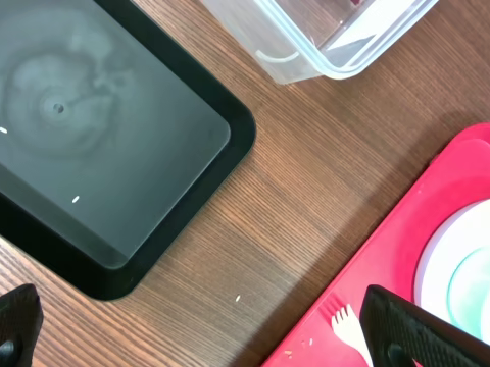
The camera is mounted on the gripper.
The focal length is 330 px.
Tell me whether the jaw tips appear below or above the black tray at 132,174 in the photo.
Below.
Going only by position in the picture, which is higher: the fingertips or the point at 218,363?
The fingertips.
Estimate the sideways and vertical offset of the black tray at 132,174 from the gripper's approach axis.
6.0 centimeters to the left; 4.4 centimeters down.
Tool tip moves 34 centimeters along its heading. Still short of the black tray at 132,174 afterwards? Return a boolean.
False
